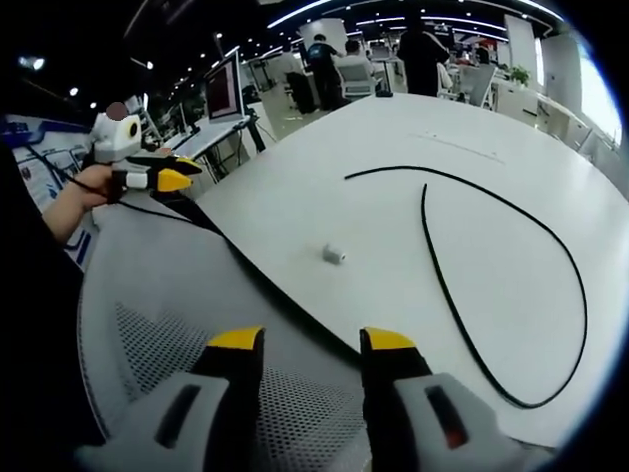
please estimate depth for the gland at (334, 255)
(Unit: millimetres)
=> 323 mm.
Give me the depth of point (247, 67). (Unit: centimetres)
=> 359.2 cm.
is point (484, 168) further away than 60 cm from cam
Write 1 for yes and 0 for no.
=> 0
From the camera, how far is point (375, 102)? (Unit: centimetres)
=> 87.0 cm.
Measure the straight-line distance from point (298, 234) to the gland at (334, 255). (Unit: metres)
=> 0.088 m.
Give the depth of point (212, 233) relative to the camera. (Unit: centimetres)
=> 41.3 cm.
